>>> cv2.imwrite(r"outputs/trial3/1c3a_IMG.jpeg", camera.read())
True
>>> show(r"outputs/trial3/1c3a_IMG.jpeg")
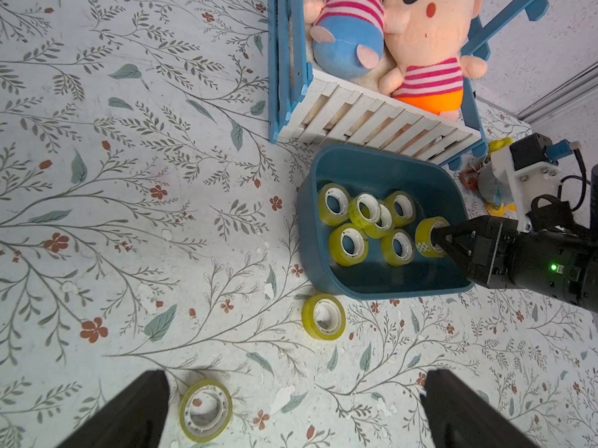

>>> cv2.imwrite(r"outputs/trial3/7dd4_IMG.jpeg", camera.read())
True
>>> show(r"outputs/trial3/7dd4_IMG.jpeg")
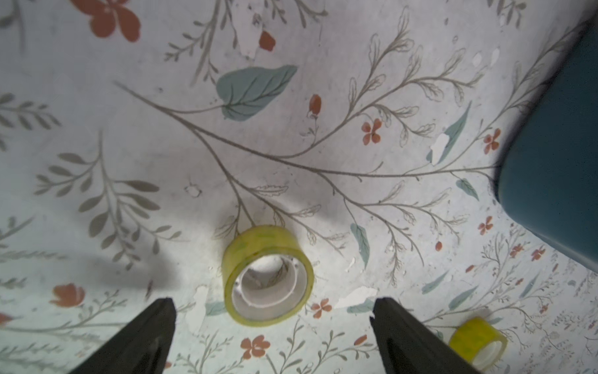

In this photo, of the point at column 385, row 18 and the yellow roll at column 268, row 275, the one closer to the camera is the point at column 385, row 18.
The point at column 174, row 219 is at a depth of 9.0 cm.
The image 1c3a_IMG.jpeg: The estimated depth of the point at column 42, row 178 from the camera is 25.1 cm.
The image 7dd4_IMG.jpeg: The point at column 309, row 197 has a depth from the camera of 11.2 cm.
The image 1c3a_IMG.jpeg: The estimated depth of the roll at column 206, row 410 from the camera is 25.4 cm.
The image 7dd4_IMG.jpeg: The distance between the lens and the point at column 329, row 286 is 13.7 cm.
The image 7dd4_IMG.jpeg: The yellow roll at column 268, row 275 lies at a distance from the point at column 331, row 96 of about 8.9 cm.
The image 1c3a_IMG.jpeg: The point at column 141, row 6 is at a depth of 33.9 cm.
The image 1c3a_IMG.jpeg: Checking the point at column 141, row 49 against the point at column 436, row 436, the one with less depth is the point at column 436, row 436.
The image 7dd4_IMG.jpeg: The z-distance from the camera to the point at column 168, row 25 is 6.9 cm.
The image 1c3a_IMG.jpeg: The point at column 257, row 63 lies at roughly 39.9 cm from the camera.
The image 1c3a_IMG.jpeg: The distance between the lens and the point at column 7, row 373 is 20.9 cm.
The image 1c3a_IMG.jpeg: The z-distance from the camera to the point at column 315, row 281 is 32.1 cm.
